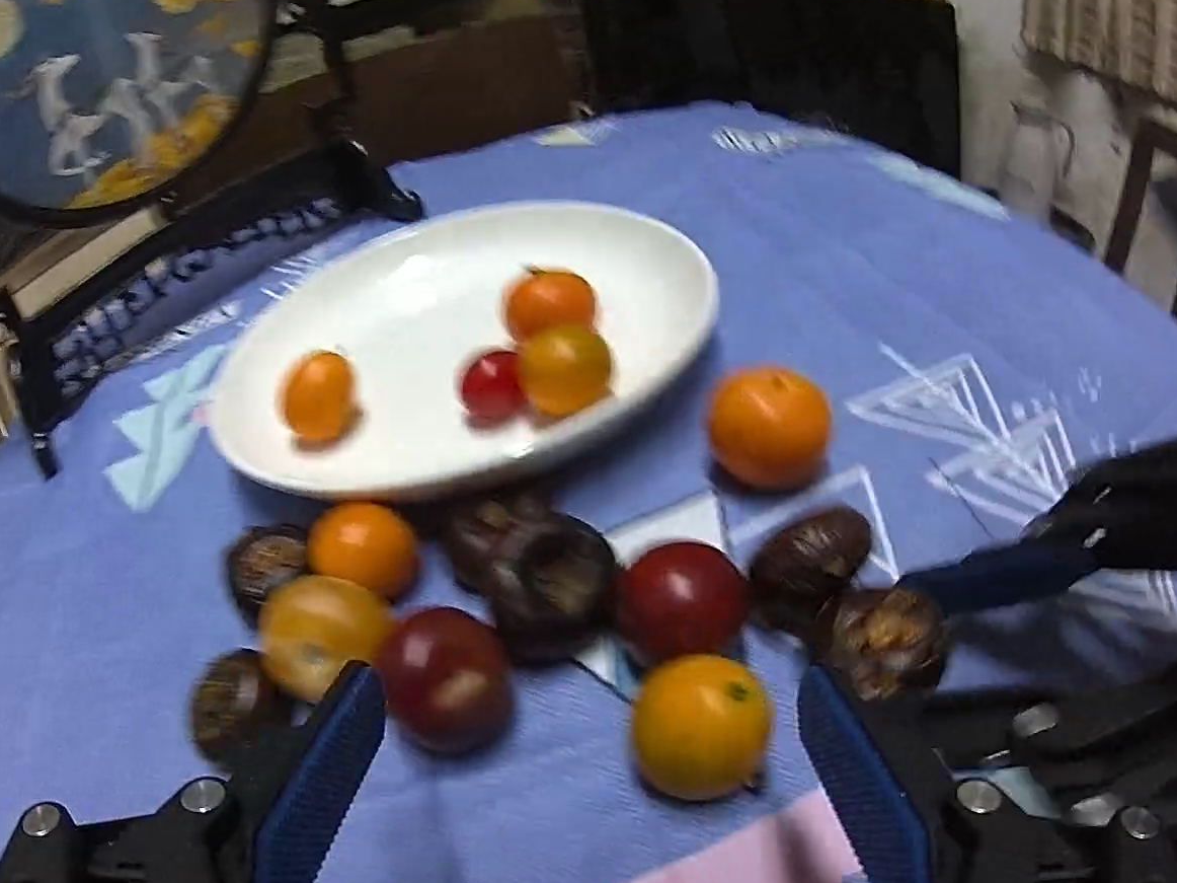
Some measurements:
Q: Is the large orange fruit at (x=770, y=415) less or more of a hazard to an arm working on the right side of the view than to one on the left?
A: more
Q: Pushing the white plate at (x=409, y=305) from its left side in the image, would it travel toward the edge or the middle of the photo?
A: the middle
